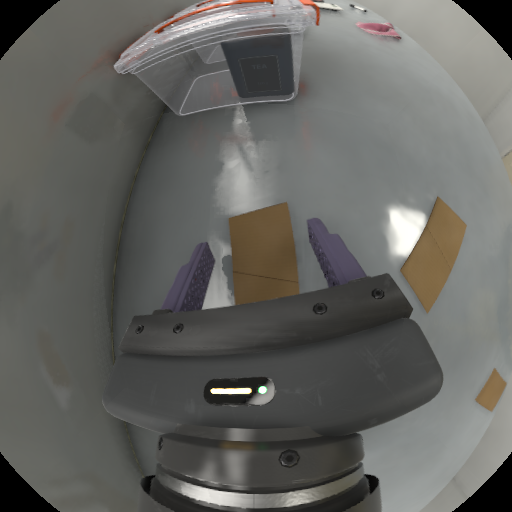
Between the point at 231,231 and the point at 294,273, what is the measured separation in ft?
0.23

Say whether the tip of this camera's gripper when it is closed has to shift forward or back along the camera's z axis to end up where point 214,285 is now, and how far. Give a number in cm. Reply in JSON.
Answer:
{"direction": "forward", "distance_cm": 2.7}

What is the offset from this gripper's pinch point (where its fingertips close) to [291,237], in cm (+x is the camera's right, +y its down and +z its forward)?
(3.0, -0.5, 1.9)

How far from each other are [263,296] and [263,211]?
3.07 inches

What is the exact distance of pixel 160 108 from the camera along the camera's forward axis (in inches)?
9.02

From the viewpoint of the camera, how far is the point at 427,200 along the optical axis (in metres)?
0.15

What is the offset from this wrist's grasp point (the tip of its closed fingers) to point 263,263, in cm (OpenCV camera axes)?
(0.5, 1.8, 1.9)

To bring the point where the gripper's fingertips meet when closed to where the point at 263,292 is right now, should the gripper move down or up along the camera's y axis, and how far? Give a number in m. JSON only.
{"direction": "down", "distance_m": 0.044}

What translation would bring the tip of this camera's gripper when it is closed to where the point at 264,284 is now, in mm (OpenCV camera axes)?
(6, 37, 16)

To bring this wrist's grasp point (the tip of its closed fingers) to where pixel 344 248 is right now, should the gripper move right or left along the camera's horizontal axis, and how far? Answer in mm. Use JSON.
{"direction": "right", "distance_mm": 47}

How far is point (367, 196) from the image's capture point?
16.6 centimetres

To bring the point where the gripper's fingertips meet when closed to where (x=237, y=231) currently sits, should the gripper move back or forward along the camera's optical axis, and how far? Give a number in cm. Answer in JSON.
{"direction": "forward", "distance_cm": 2.8}

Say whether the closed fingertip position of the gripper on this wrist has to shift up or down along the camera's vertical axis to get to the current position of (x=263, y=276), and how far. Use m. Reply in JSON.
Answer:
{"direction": "down", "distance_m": 0.030}

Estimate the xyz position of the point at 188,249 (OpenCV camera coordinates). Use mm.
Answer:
(-69, -7, 189)

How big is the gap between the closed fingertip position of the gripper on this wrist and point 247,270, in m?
0.03

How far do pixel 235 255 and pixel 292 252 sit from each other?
0.05 meters

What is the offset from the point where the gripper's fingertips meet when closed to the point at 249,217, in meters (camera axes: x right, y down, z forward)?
(-0.008, -0.024, 0.028)

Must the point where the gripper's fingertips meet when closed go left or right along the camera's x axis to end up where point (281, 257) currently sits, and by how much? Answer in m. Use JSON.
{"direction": "right", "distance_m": 0.020}

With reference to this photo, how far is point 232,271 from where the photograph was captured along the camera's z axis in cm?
17.8

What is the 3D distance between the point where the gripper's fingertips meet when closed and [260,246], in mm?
22
